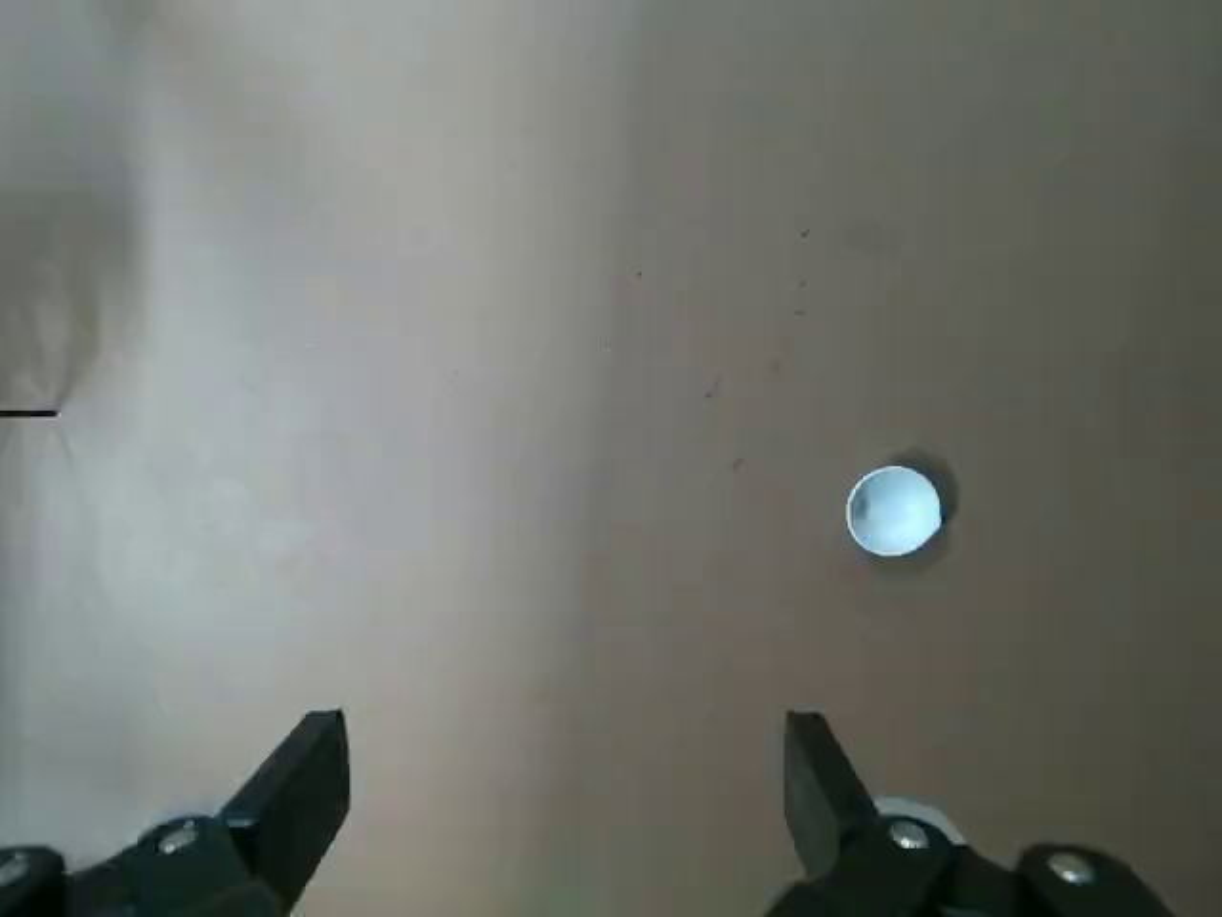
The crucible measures 0.07 m across.
